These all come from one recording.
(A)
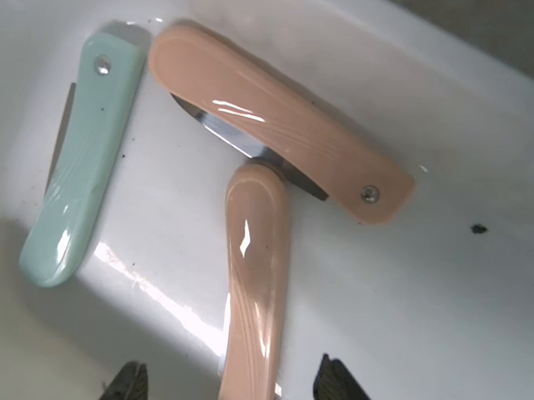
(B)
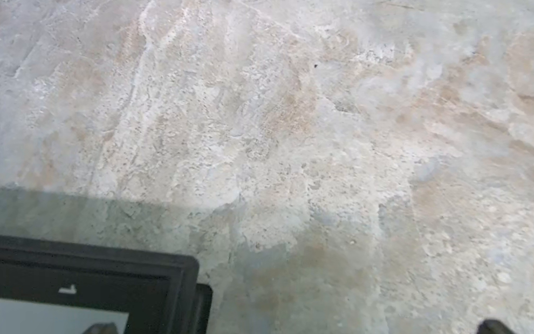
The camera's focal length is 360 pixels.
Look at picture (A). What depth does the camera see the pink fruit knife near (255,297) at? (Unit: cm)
The camera's distance to the pink fruit knife near (255,297) comes out to 13.5 centimetres.

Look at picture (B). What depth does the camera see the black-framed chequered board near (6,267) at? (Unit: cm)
The z-distance from the camera to the black-framed chequered board near (6,267) is 12.4 centimetres.

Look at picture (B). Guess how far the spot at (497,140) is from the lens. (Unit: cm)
The camera depth at the spot at (497,140) is 19.5 centimetres.

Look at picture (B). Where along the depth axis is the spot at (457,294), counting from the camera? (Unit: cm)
The spot at (457,294) appears at a camera distance of 15.9 centimetres.

